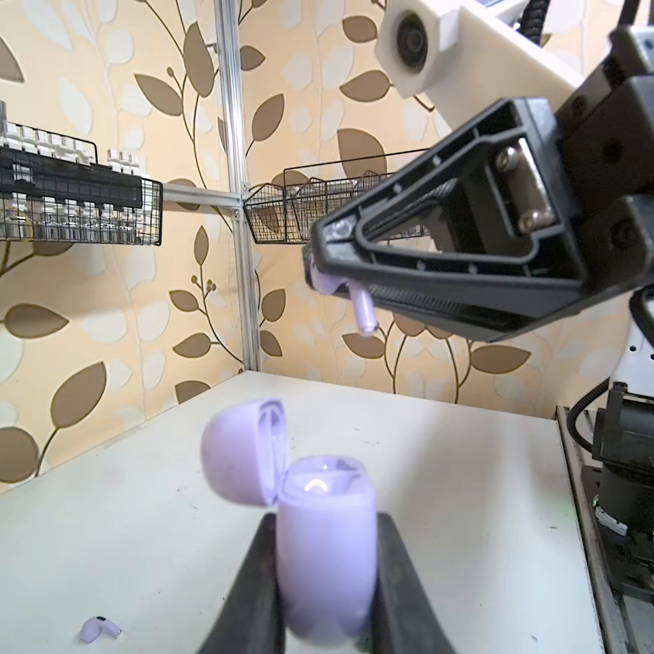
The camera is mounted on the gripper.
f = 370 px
**What planar nudge makes the fingers point straight at the lid located at (x=247, y=434)? Measure in centimeters. Use a full sentence.**
The alignment correction needed for the lid located at (x=247, y=434) in the gripper's own frame is 1.7 cm left and 3.1 cm up.

**Robot, how far are your fingertips from the pale lilac charging case located at (x=323, y=494)? Measure in centimeters. Reply in plain English.**
Distance from the fingertips to the pale lilac charging case located at (x=323, y=494): 3.3 cm.

**How far must you still advance to be level with the lilac earbud located at (x=97, y=623)? Measure in centimeters. Use a full sentence.**
The gripper's remaining advance to be level with the lilac earbud located at (x=97, y=623) is 11.6 cm.

**distance camera the lid located at (x=247, y=434)
Measure in centimeters. Use a full sentence.**
The distance between the lens and the lid located at (x=247, y=434) is 8.2 cm.

**Sideways, where's the lilac earbud located at (x=97, y=623) compared to the fingertips? Measure in centimeters. Use a full sentence.**
Measured sideways from the fingers, the position of the lilac earbud located at (x=97, y=623) is 19.8 cm left.

**Up or down relative to the camera picture to get the arm pointing at the lilac earbud located at (x=97, y=623)? Use a full sentence.**
Aiming the end effector at the lilac earbud located at (x=97, y=623) requires, in the camera image, a move down.

